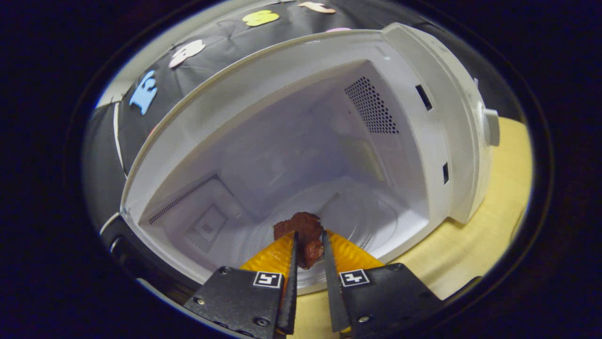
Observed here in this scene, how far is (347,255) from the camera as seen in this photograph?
9.0 centimetres

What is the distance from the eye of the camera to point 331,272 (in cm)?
7.2

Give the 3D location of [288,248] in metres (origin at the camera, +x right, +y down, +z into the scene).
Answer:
(-0.012, 0.067, 0.104)

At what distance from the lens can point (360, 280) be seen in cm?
5.3

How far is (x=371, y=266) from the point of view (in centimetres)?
7.2

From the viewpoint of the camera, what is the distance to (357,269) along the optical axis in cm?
7.1

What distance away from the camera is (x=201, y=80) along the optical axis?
16.72 inches

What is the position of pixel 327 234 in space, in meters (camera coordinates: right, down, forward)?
(0.022, 0.064, 0.128)

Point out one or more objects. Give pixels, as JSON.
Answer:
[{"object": "glass turntable", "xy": [357, 221]}]

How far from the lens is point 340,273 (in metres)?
0.063

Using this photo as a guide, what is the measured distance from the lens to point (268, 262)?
0.263 feet
